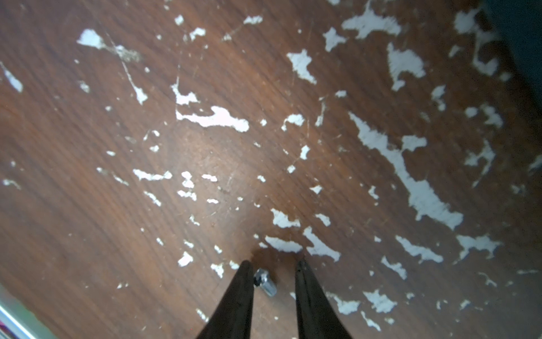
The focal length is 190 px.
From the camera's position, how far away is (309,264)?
0.097 metres

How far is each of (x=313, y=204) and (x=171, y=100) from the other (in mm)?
81

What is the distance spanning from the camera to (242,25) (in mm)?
80

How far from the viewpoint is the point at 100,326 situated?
0.387 ft

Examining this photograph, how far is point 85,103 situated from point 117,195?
0.045 m

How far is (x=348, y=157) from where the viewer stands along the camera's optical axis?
3.37 inches

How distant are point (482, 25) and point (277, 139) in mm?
88

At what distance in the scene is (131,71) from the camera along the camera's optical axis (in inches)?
3.45

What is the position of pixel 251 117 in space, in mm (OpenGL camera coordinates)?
(-10, 20, -86)

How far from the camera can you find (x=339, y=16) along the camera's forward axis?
0.076 meters

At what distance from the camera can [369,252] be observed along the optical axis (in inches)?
3.65

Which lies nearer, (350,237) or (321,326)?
(321,326)

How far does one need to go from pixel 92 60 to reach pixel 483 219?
19.2 cm

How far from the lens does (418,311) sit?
3.78 inches

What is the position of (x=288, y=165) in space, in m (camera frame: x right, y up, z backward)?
(0.008, 0.000, -0.089)

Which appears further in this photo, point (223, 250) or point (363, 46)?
point (223, 250)

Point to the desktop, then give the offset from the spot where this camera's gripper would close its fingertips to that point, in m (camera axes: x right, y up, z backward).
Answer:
(205,140), offset (-0.032, 0.061, 0.005)
